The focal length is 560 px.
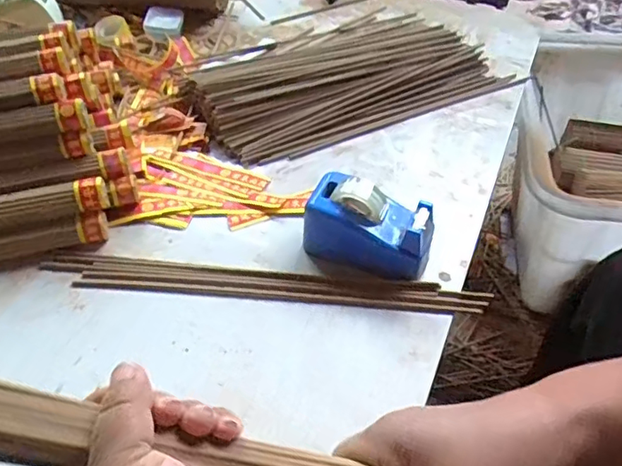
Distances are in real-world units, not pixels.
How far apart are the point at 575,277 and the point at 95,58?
2.316 ft

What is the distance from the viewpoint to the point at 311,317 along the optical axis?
42.4 cm

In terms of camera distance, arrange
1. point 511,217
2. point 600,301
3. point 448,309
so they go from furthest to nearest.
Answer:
point 511,217, point 600,301, point 448,309

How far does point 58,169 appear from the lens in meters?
0.48

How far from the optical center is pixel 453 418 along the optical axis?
0.26 metres

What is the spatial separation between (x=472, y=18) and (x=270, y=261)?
496 millimetres

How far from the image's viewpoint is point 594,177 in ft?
2.88

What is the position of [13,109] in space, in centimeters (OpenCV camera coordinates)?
(-25.0, -10.4, 47.1)

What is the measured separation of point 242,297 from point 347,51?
362mm

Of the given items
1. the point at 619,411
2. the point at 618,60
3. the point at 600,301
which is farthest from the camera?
the point at 618,60

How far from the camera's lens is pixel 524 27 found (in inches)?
29.25

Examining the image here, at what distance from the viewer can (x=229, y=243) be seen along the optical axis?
479 mm

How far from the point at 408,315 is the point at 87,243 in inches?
10.53

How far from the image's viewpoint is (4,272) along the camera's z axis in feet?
1.48

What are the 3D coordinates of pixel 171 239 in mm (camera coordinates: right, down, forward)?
(-119, 6, 481)

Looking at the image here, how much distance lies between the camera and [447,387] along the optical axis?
0.84m

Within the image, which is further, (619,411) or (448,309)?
(448,309)

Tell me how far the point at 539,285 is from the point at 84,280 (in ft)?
2.23

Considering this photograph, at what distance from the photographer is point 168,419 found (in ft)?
0.81

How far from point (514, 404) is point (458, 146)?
0.35 meters

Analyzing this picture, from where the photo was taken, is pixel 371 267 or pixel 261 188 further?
pixel 261 188

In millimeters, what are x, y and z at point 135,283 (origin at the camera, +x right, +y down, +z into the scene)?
(-138, 40, 444)

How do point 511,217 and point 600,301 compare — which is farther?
point 511,217
